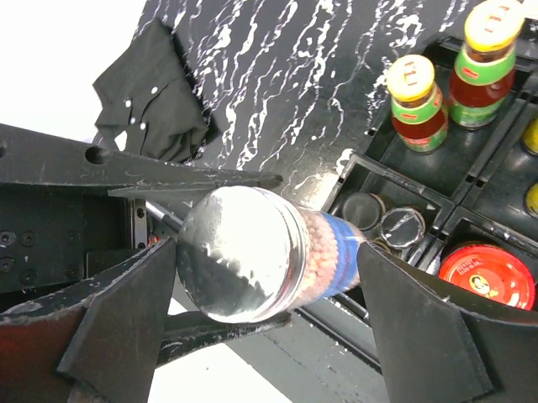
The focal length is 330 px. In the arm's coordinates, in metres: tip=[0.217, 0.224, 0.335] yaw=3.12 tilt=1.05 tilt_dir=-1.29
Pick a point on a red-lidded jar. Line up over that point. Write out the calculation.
Red-lidded jar: pixel (486, 270)
Spot straight below the gripper: (268, 247)
Offset right in the image ~ 0.099 m
Offset up in the image ~ -0.023 m
Image right, in the arm's axes = (cos(yaw), sin(yaw)) = (cos(3.12), sin(3.12)) = (-1.000, 0.022)
Image up, in the arm's axes = (-sin(yaw), cos(yaw)) = (-0.022, -1.000)
Move = offset right * image right + offset up * image up = 0.099 * (-1.000, 0.022) + (-0.023) * (-0.022, -1.000) = (-0.098, 0.025) m
Goal = tip + move = (0.217, 0.224) + (-0.098, 0.025) = (0.119, 0.249) m
Distance to move = sqrt((-0.098)**2 + 0.025**2) = 0.101 m
Lined up to begin with (within 0.02 m)? 0.101 >= 0.02, so no
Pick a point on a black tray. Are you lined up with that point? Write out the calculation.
Black tray: pixel (473, 147)
Spot straight below the gripper: (268, 247)
Offset right in the image ~ 0.107 m
Offset up in the image ~ 0.110 m
Image right, in the arm's axes = (cos(yaw), sin(yaw)) = (cos(3.12), sin(3.12)) = (-1.000, 0.022)
Image up, in the arm's axes = (-sin(yaw), cos(yaw)) = (-0.022, -1.000)
Move = offset right * image right + offset up * image up = 0.107 * (-1.000, 0.022) + 0.110 * (-0.022, -1.000) = (-0.109, -0.108) m
Goal = tip + move = (0.217, 0.224) + (-0.109, -0.108) = (0.108, 0.116) m
Distance to move = sqrt((-0.109)**2 + (-0.108)**2) = 0.153 m
Lined up (within 0.02 m)? 0.153 >= 0.02, so no
